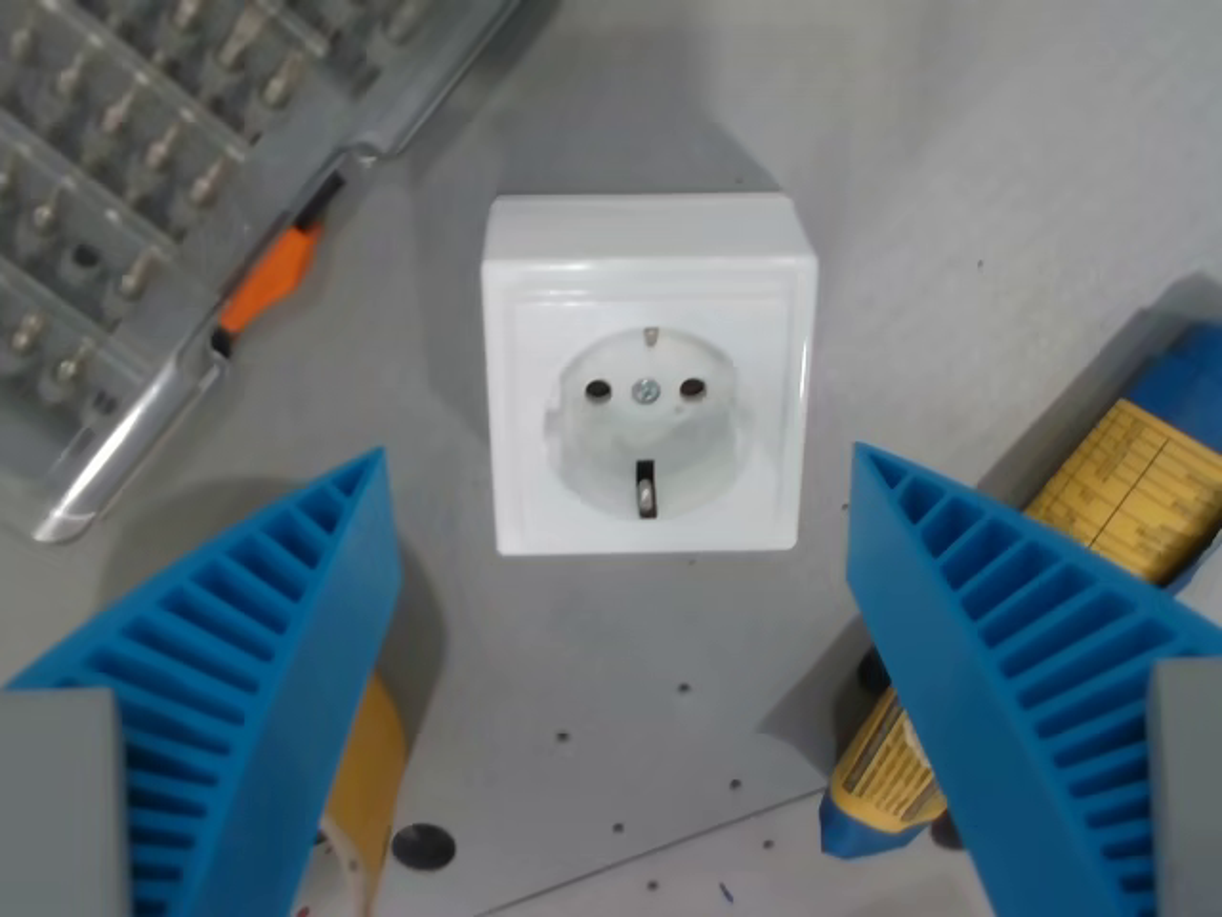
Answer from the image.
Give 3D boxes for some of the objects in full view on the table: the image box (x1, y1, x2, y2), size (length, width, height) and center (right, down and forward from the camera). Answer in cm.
1. white power socket: [483, 195, 817, 554]; [6.0, 6.0, 5.1]; [0.7, -2.0, 23.9] cm

